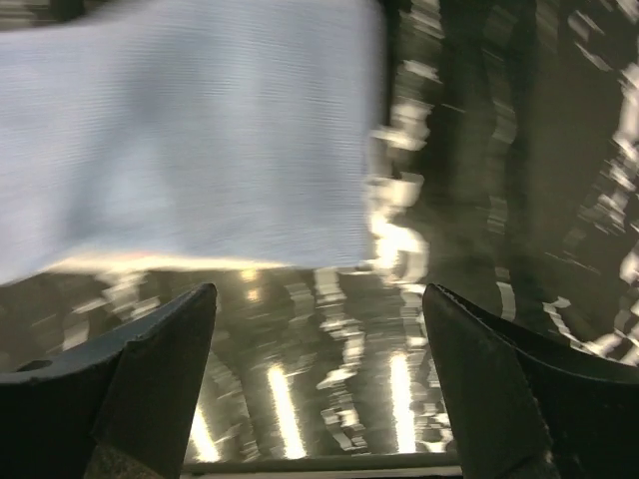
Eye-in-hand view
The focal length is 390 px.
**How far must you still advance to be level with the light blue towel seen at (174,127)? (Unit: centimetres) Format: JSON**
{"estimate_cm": 9.9}

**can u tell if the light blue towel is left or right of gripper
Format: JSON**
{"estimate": "left"}

